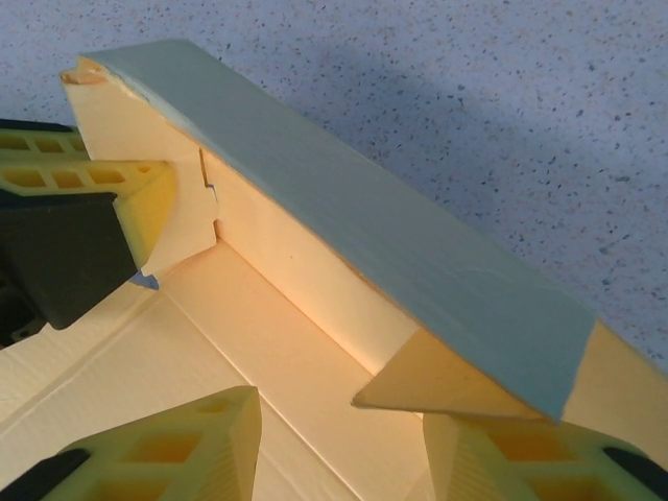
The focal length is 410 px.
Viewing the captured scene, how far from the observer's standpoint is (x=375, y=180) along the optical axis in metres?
0.107

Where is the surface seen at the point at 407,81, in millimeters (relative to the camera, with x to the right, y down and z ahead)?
(47, -114, 268)

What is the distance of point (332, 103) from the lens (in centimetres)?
27.3

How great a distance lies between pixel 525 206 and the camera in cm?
23.6

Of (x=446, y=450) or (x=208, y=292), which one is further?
(x=208, y=292)

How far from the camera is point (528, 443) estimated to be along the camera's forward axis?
2.79 inches

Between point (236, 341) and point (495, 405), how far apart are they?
13.2 centimetres

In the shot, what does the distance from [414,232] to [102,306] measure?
0.163 metres

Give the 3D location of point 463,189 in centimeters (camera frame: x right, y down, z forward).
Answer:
(7.7, -3.9, 24.5)

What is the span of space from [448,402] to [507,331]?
1.9 cm

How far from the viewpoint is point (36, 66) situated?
0.327m

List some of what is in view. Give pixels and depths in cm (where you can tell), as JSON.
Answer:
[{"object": "folded-over back wall", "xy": [344, 240]}, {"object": "box floor", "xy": [303, 355], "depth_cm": 18.1}]

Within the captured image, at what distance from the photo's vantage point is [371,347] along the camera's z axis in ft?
0.544

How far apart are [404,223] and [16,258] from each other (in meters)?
0.111

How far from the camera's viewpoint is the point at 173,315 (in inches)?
7.45

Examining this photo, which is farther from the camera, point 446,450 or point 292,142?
point 292,142

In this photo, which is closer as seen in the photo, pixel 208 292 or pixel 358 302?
pixel 358 302

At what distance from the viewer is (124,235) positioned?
0.141m
